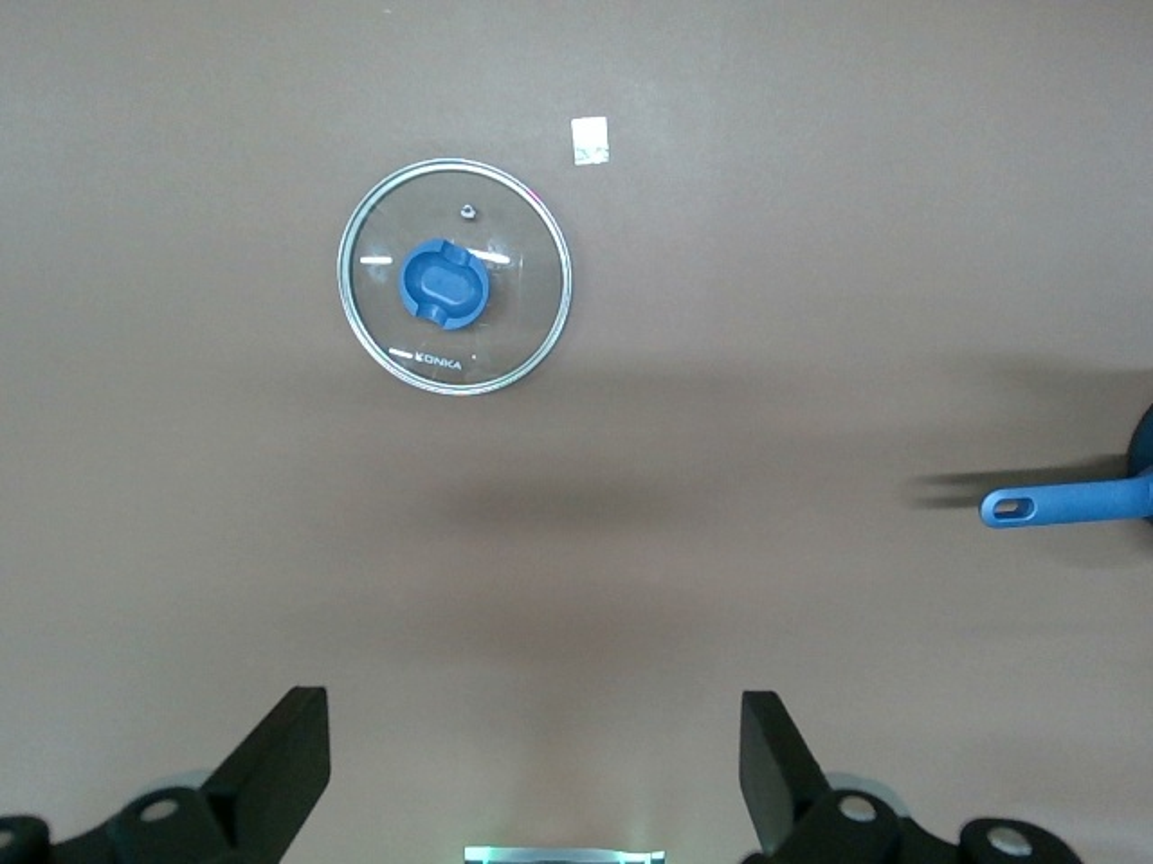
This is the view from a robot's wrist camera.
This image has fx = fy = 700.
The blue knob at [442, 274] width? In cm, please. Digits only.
6.0
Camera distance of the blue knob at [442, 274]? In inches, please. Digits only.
18.7
